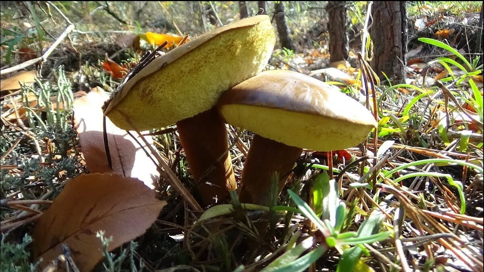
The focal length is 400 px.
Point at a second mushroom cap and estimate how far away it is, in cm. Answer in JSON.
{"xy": [296, 111], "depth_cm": 14.5}
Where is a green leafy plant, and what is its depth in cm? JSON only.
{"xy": [328, 231], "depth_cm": 14.7}
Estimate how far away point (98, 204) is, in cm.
16.4
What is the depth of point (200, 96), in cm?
17.5
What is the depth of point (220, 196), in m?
0.203
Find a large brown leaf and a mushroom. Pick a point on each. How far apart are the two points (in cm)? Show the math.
Large brown leaf: pixel (94, 216), depth ≈ 16.2 cm
Mushroom: pixel (196, 96), depth ≈ 17.4 cm
Offset across the image ≈ 6.4 cm
Depth offset = 17.4 - 16.2 = 1.2 cm
Total distance = sqrt(offset across the image^2 + depth offset^2) = sqrt(6.4^2 + 1.2^2) = 6.5 cm
